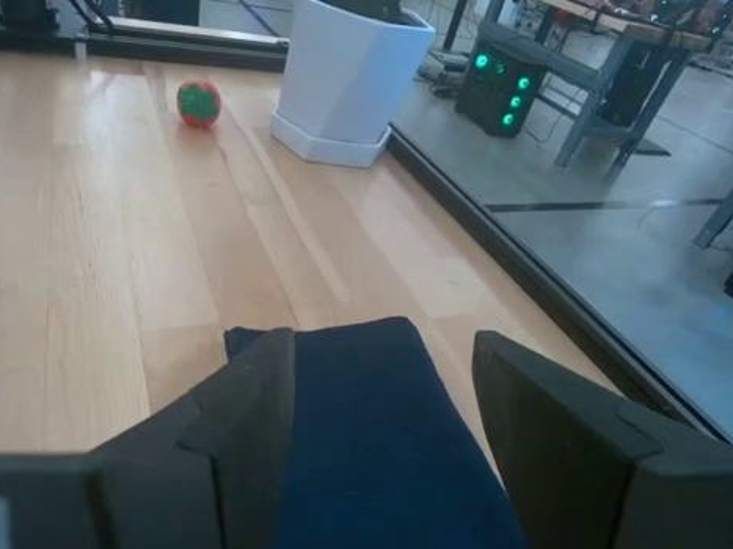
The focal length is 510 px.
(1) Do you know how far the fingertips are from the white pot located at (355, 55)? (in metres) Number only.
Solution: 0.403
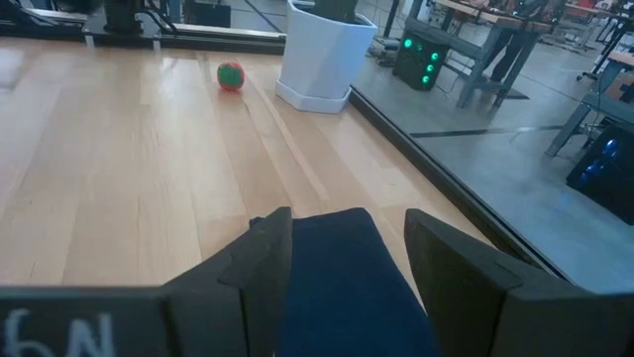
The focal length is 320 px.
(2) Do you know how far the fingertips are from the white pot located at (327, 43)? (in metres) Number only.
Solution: 0.403
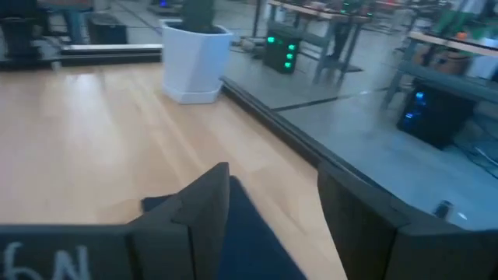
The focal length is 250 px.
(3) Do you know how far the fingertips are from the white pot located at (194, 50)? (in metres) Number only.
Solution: 0.404
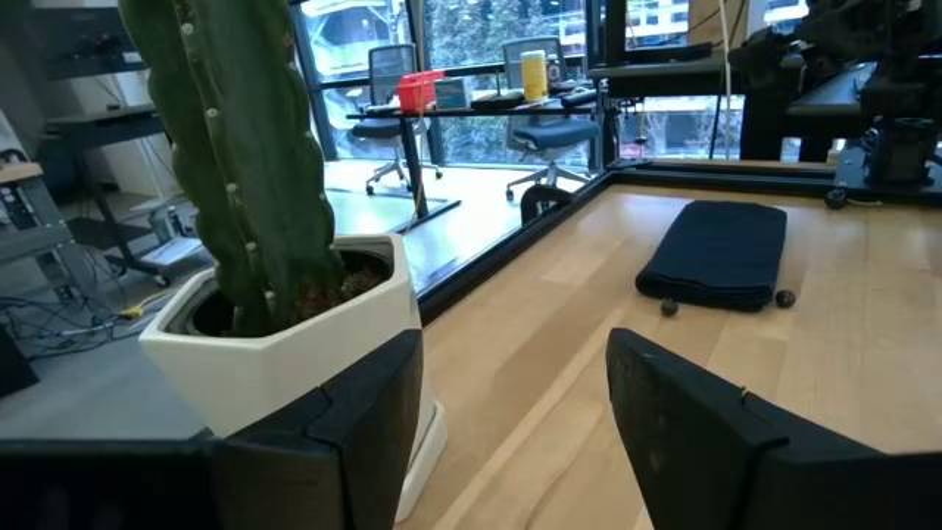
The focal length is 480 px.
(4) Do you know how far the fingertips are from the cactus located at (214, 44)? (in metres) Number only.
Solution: 0.181
